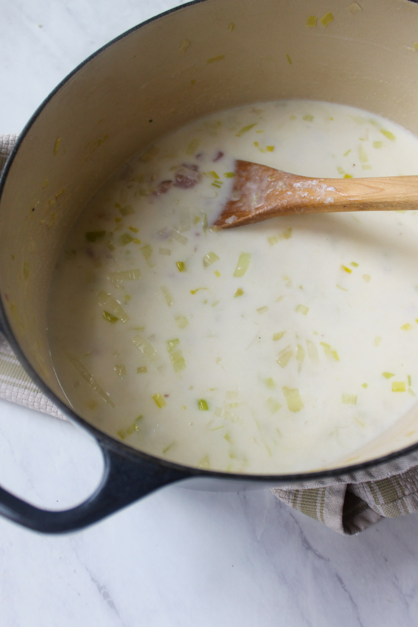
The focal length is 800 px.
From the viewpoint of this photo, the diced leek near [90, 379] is 16.5 inches away.
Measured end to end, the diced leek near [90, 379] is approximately 1.5 inches.
